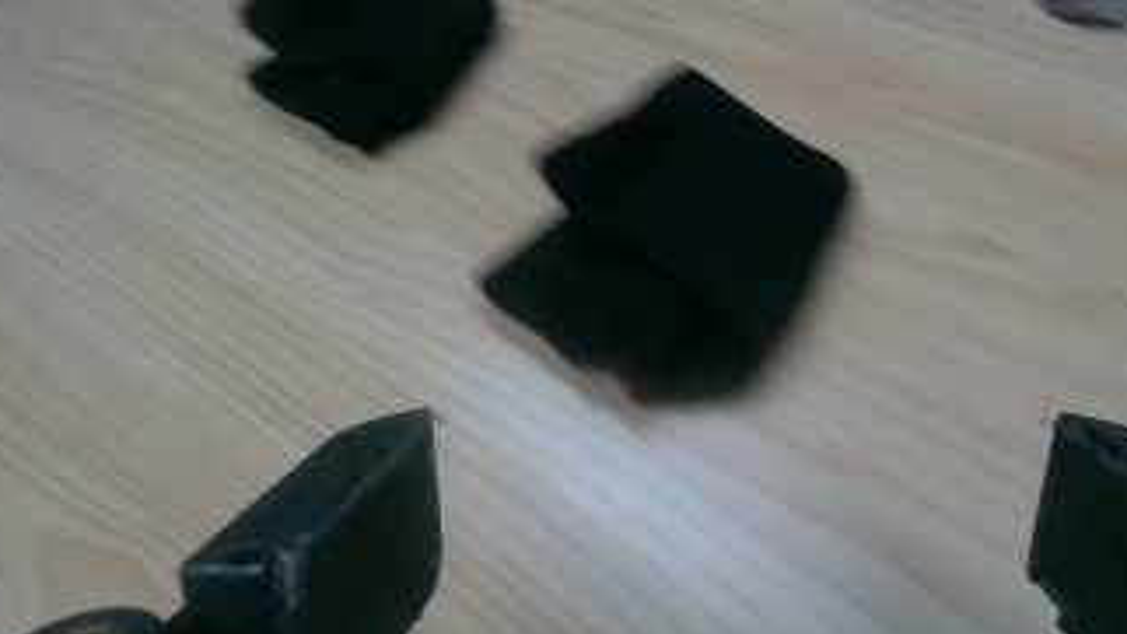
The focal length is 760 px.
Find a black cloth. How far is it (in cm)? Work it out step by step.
Pixel: (659, 285)
Endpoints: (544, 159), (788, 316)
Apparent size = √((788 − 544)² + (316 − 159)²) = 290 px
Real size ≈ 8.1 cm
Depth = focal length × real size ÷ apparent size = 760 × 8.1 ÷ 290 = 21.2 cm
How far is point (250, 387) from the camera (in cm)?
21.0
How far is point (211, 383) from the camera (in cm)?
21.2
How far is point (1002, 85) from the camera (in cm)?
28.1
